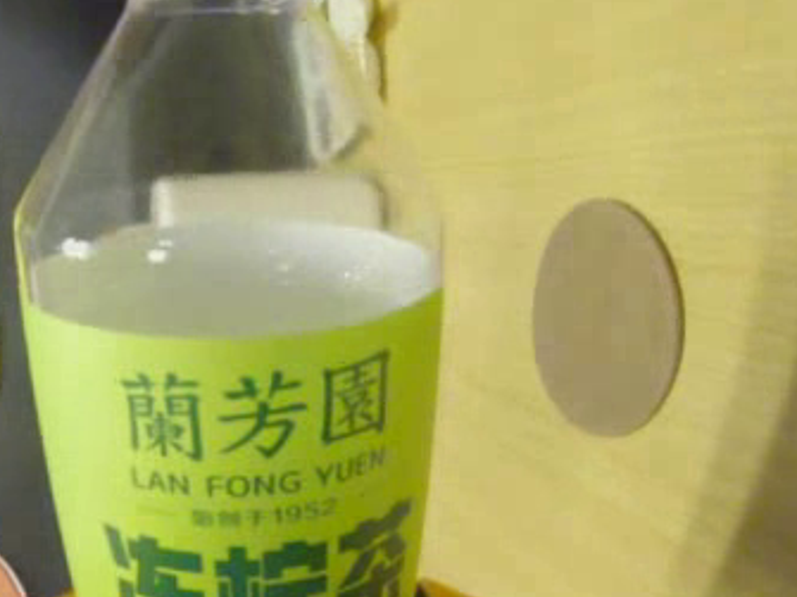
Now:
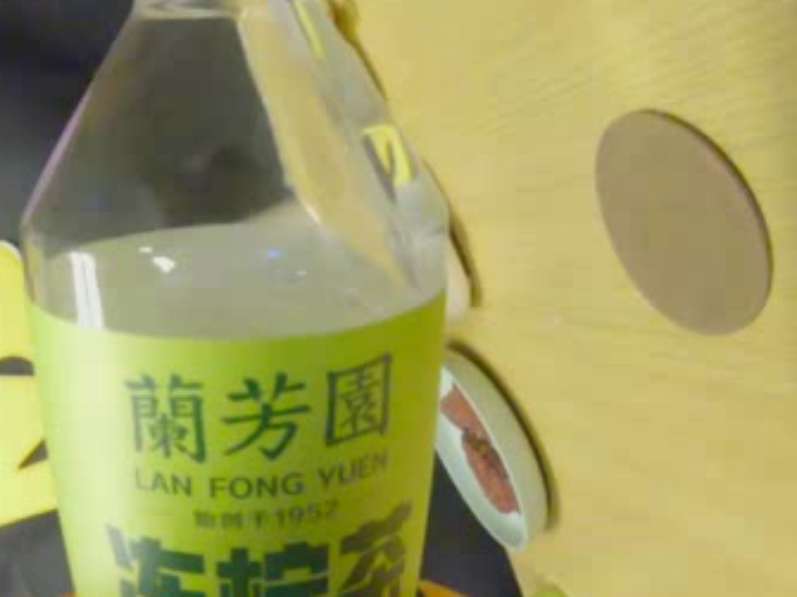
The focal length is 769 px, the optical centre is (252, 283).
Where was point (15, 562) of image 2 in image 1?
out of view
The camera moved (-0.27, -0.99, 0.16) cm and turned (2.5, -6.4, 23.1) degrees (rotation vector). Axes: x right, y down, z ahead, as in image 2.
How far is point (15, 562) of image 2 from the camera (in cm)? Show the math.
In image 1: out of view, so can't triangulate
Estimated depth ≈ 79.6 cm
